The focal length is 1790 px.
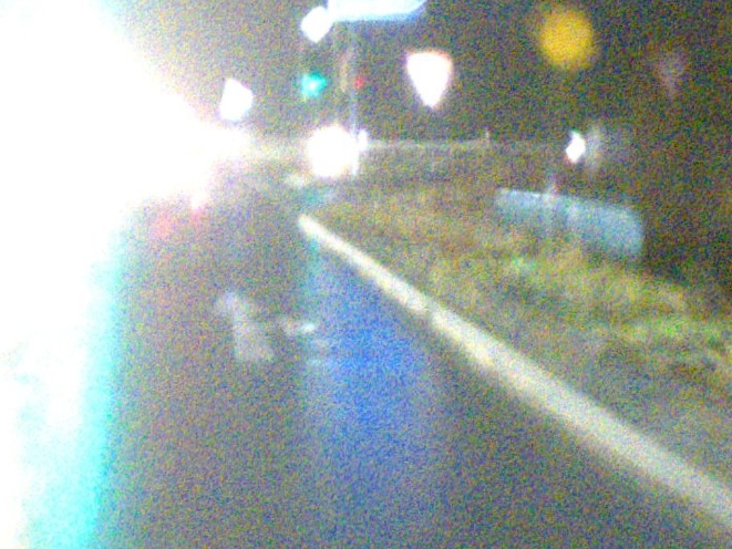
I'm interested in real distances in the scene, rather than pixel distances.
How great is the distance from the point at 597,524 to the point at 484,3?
4198 centimetres

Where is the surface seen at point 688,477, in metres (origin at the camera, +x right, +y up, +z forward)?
(1.40, -0.84, 8.08)

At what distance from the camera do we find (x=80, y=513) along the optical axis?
24.1 ft

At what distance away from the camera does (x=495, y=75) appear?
48959mm

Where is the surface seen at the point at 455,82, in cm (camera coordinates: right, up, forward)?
(244, 503, 4908)

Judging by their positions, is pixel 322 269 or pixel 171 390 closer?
pixel 171 390

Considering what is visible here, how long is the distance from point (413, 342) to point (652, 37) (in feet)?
48.1

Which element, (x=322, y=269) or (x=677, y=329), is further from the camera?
(x=322, y=269)

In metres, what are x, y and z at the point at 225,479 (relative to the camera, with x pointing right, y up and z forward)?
(-0.62, -0.86, 7.96)

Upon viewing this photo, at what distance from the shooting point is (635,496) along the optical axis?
8115 millimetres

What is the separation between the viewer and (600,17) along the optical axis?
19.1m

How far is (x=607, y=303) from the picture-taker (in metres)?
13.2

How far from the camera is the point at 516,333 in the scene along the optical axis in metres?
12.3

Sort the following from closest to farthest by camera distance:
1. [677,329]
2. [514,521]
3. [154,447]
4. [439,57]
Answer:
[514,521] < [154,447] < [677,329] < [439,57]

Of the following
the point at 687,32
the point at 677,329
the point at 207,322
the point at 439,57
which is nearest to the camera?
the point at 677,329

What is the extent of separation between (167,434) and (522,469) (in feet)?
6.09

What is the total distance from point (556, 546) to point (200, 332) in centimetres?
687

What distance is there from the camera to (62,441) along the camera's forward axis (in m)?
8.89

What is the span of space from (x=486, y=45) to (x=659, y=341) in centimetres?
3756

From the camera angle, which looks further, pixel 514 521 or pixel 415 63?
pixel 415 63

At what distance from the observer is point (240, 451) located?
873 cm

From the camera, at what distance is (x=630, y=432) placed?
8.98 meters

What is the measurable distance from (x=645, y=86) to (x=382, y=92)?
27.8ft
